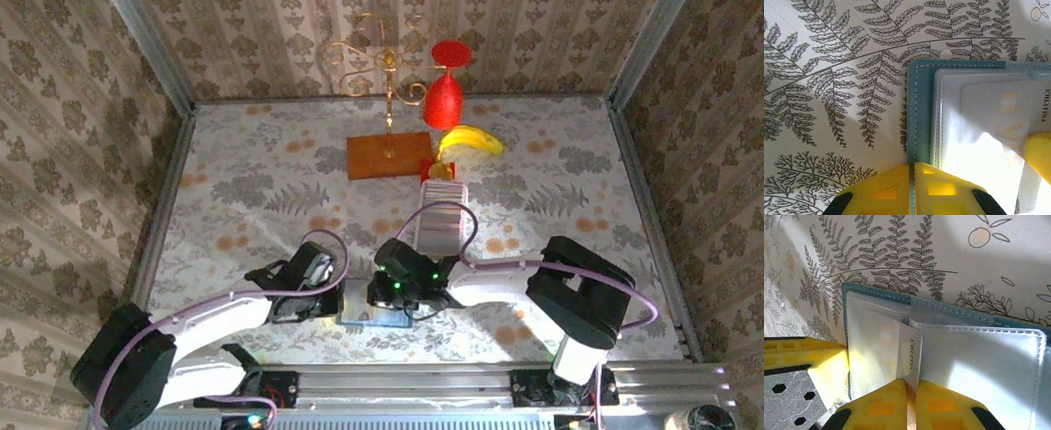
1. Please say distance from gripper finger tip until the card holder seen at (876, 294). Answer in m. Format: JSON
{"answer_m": 0.059}
